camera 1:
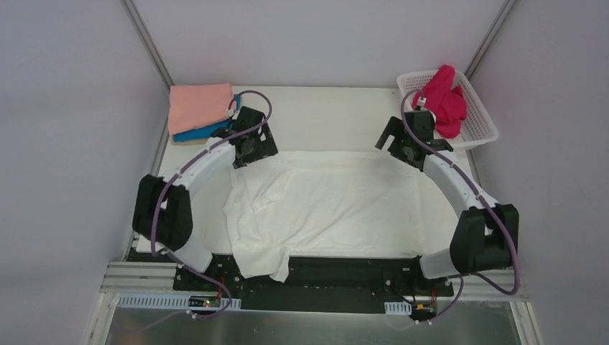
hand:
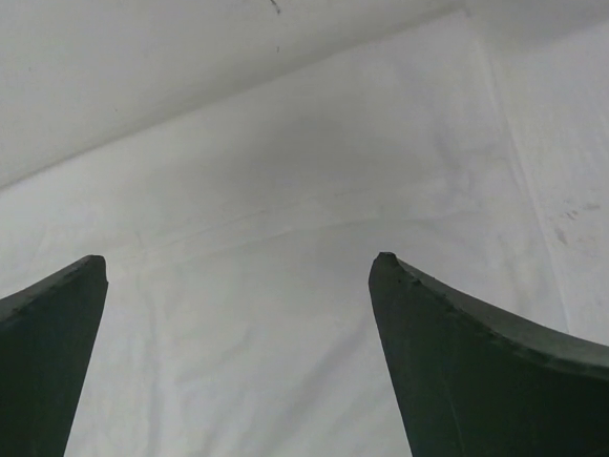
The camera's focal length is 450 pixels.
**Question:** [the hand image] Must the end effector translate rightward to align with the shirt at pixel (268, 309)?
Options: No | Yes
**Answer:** Yes

